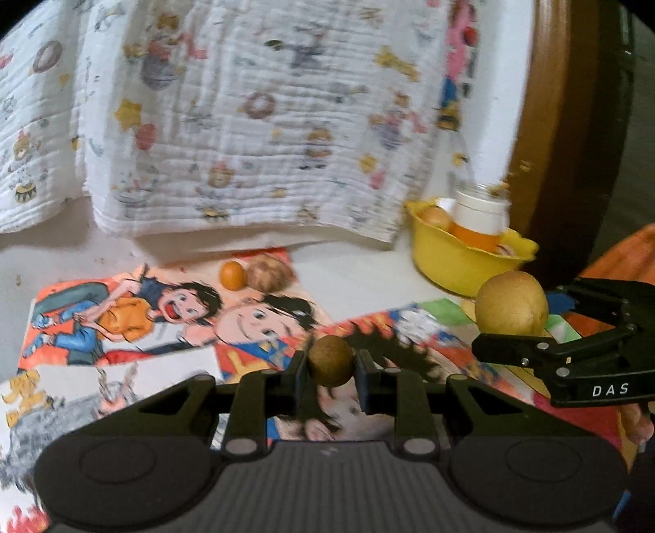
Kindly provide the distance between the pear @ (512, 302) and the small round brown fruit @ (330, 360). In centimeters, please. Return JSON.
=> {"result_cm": 11.6}
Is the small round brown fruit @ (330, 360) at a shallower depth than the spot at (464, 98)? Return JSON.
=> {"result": true}
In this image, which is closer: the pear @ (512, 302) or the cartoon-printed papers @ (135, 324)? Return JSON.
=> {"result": "pear"}
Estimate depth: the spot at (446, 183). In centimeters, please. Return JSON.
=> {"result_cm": 51.3}
